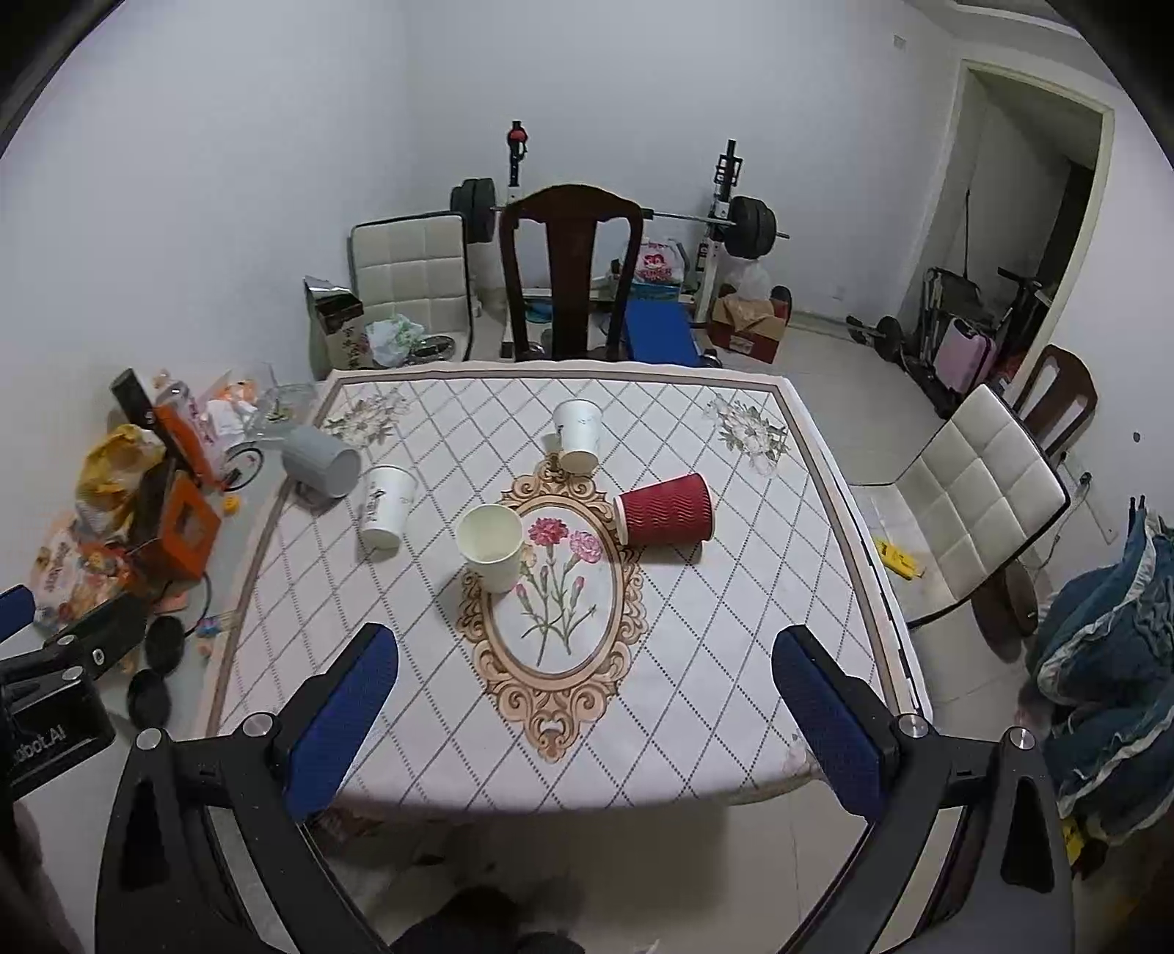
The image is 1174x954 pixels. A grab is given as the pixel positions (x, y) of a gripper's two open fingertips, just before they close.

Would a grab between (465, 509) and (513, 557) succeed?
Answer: No

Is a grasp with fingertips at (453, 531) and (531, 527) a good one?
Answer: Yes

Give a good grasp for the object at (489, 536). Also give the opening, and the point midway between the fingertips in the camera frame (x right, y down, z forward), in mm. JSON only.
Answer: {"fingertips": [[453, 557], [532, 541]], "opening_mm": 90, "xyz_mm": [-100, 55, 487]}

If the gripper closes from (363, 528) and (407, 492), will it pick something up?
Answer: No

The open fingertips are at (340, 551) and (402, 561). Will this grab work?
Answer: No

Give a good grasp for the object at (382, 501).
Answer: [[360, 508], [415, 508]]

